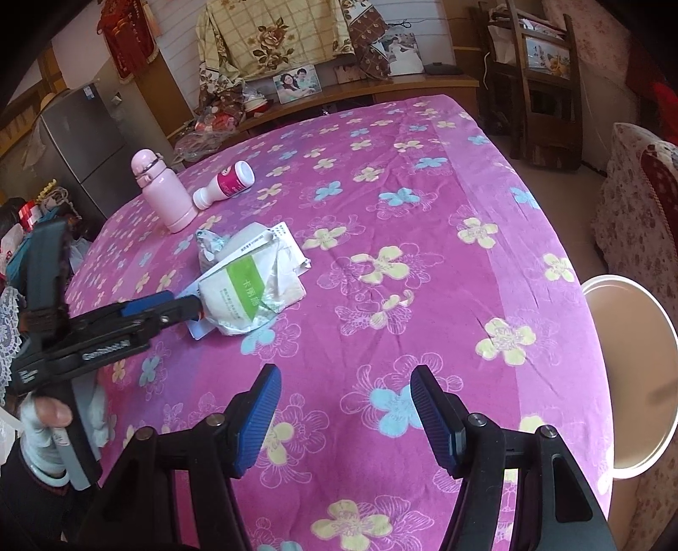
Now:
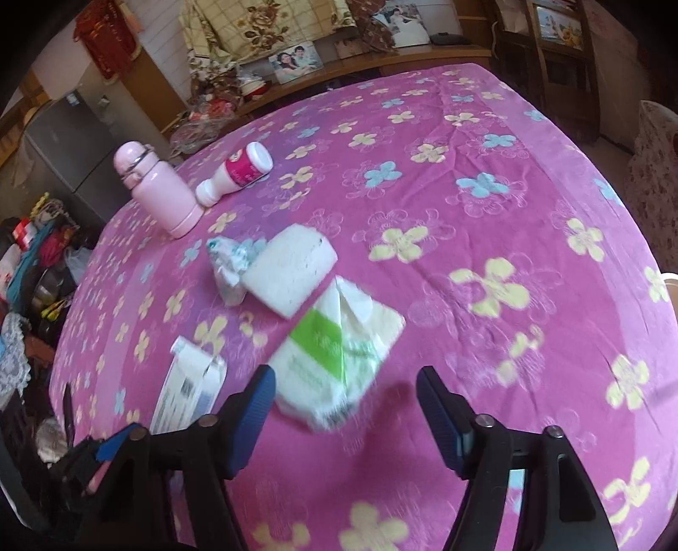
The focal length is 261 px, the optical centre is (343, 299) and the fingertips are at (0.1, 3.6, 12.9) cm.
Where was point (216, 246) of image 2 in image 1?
[202, 234]
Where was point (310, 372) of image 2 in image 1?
[233, 305]
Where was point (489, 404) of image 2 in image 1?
[362, 340]
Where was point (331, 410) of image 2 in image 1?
[240, 332]
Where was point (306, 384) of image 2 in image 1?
[228, 312]
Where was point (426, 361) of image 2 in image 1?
[321, 310]
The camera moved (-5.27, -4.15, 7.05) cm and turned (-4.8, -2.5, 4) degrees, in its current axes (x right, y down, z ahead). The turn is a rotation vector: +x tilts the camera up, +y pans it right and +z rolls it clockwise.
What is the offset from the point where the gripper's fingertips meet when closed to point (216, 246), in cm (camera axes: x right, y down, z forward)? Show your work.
In image 1: (202, 234)
Lens distortion: too large to triangulate
Estimated depth ≈ 19.1 cm
Right of the camera ≈ -10.3 cm
Down from the camera ≈ -4.3 cm
Offset = (right, down, depth) − fingertips = (-10.3, -4.3, 19.1) − (0.1, 3.6, 12.9) = (-10.4, -7.9, 6.2) cm
Between the fingers? no
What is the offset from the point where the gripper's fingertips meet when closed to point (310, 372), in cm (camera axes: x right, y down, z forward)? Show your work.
In image 1: (233, 305)
Lens distortion: small
Corrected for the turn = (233, 305) rotated by (4.8, 2.5, -4) degrees = (246, 290)
Disparity in y = 290 − 372 = -82 px
Pixels from centre = 290 − 299 = -9 px
Depth = (focal length × move down − pixels from centre × move ahead) / disparity = (261 × (-4.15) − (-9) × 7.05) / (-82) = (-1083.15 − (-63.45)) / (-82) = -1019.7 / (-82) = 12.4 cm
Right of the camera = (x − centre x) × depth / focal length = (310 − 343) × 12.4 / 261 = -1.6 cm
Down from the camera = (y − centre y) × depth / focal length = (372 − 299) × 12.4 / 261 = 3.5 cm
Offset = (right, down, depth) − fingertips = (-1.6, 3.5, 12.4) − (0.1, 3.6, 12.9) = (-1.7, -0.1, -0.5) cm
Between the fingers? yes
